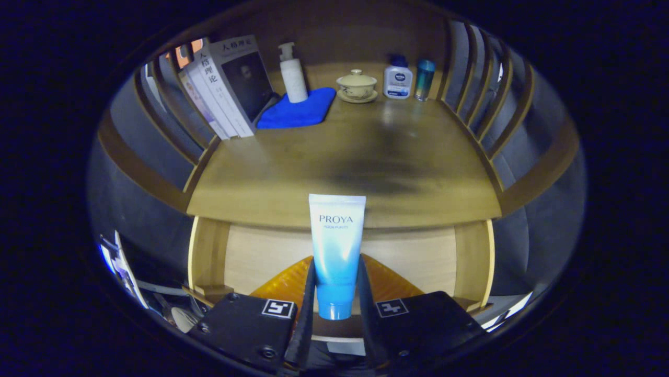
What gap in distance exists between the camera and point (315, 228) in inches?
4.53

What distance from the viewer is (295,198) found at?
21.2 cm

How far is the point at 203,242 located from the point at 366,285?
30.9 cm

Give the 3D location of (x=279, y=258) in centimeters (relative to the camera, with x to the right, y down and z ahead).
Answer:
(-11.2, 14.3, 27.8)

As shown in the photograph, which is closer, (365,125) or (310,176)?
(310,176)

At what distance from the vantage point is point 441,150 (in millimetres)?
236

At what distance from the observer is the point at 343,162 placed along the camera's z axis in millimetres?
236

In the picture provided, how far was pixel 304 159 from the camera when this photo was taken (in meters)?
0.244

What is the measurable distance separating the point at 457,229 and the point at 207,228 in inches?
19.09

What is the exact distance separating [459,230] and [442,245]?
0.152ft

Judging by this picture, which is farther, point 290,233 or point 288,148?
point 290,233

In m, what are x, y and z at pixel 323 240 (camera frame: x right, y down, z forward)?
(-0.011, 0.040, 0.115)

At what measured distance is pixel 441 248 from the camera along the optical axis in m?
0.257

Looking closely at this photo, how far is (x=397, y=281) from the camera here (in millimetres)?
90

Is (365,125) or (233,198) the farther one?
(365,125)

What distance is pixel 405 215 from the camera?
0.187m

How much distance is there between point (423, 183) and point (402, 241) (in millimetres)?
136

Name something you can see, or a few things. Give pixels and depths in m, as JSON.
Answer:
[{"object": "white pump bottle", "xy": [292, 74], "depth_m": 0.253}, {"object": "folded blue cloth", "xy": [301, 110], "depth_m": 0.292}, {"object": "white-to-blue tube", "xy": [336, 246], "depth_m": 0.115}, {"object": "slim teal can", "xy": [424, 78], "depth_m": 0.262}, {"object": "saucer", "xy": [365, 100], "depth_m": 0.303}, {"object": "open drawer", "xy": [261, 257], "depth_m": 0.279}]
